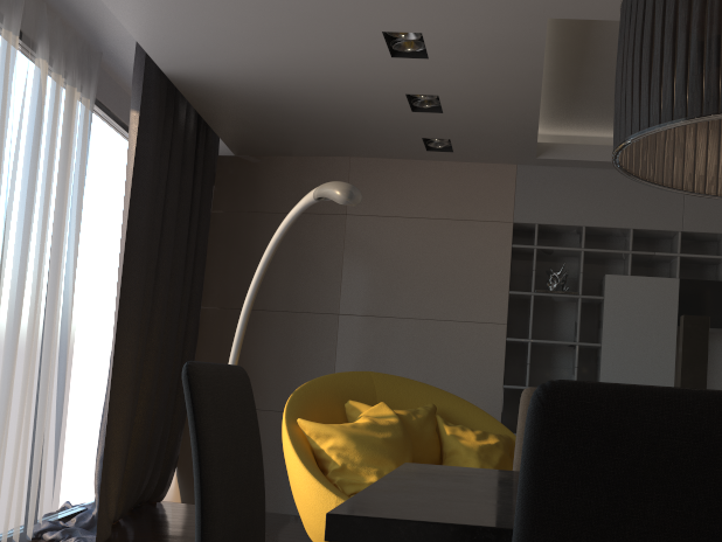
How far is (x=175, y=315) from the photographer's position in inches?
261

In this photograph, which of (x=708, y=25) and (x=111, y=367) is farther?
(x=111, y=367)

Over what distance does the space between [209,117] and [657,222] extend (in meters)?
3.02

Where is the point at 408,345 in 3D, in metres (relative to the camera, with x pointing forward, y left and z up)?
(7.01, -0.33, -0.51)

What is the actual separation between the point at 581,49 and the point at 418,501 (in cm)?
395

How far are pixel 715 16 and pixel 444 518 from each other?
914 mm

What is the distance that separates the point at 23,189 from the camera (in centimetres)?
504

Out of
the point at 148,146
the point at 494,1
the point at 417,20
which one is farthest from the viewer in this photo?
the point at 148,146

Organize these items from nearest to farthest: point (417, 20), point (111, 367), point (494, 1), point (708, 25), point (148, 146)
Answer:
point (708, 25) → point (494, 1) → point (417, 20) → point (111, 367) → point (148, 146)

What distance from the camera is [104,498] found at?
5.36 meters

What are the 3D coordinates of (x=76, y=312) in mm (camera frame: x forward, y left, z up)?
(5911, 1602, -237)

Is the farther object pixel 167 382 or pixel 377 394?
pixel 167 382

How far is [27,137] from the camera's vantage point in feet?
16.7

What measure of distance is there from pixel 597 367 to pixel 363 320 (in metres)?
1.66

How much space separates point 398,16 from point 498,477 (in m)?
2.67

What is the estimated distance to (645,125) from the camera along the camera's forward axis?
1776 mm

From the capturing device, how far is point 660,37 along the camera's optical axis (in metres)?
1.76

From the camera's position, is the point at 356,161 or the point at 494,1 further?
the point at 356,161

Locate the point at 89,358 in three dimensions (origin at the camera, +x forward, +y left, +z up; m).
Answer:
(6.43, 1.67, -0.54)

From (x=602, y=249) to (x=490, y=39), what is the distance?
119 inches

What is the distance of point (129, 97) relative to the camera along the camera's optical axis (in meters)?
6.80

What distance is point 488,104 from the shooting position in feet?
18.5

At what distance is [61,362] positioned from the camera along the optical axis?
5673 mm
